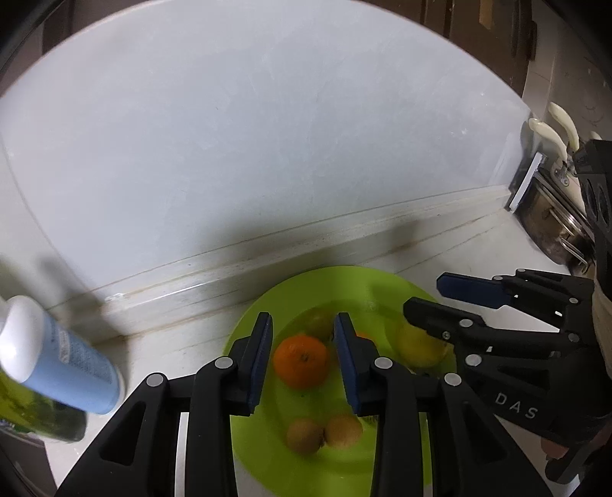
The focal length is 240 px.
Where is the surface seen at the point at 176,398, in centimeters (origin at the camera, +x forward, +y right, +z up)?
(6.0, -4.2, -4.7)

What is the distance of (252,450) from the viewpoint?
0.399 ft

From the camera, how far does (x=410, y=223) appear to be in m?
0.249

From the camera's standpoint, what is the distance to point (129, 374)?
0.158m

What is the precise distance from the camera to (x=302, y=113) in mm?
128

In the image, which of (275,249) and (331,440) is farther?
(275,249)

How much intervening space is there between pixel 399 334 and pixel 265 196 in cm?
14.9

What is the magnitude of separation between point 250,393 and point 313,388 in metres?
0.119

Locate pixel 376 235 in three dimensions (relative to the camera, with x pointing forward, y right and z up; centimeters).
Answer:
(23.5, 7.6, 2.4)

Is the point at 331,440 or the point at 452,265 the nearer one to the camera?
the point at 331,440

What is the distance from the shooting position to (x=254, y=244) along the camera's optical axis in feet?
0.635

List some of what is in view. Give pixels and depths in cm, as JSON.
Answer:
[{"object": "lime green plate", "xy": [386, 285], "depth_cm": 22.0}, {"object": "large yellow fruit", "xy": [419, 344], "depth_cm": 15.2}, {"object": "greenish round fruit", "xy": [316, 320], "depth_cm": 19.9}]

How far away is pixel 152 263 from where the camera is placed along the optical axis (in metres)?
0.160

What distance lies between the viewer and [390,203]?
0.232 meters

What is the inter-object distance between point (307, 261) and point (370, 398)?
0.525 feet

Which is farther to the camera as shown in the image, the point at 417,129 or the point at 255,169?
the point at 417,129

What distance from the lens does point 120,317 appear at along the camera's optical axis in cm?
16.3

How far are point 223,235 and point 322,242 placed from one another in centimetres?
9.0
